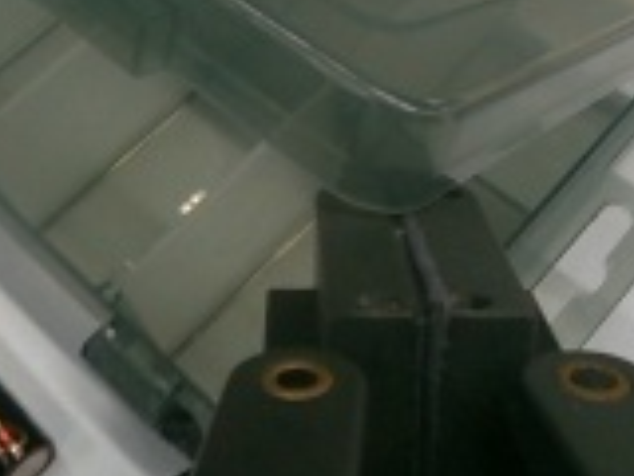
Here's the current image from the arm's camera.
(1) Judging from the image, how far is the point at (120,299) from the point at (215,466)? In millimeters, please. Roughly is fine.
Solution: 99 mm
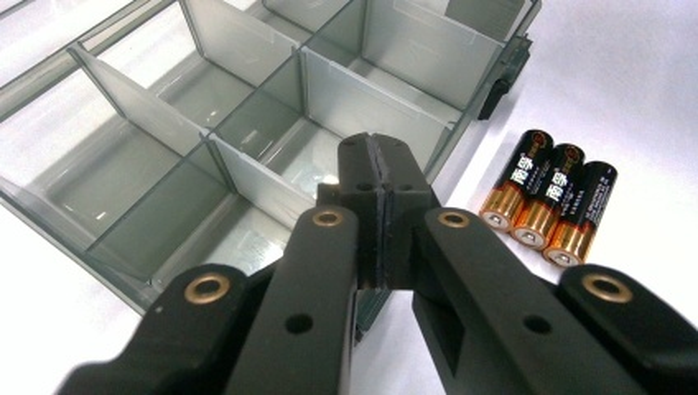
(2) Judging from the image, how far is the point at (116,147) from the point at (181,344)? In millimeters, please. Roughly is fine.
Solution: 144 mm
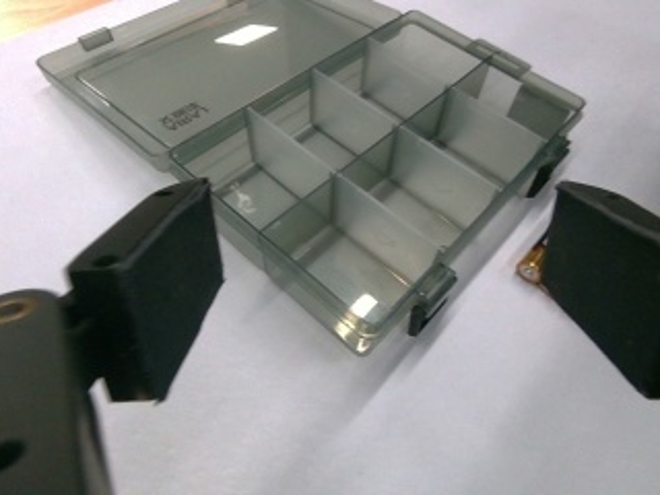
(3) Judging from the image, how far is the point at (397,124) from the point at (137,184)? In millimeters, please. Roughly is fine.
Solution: 148 mm
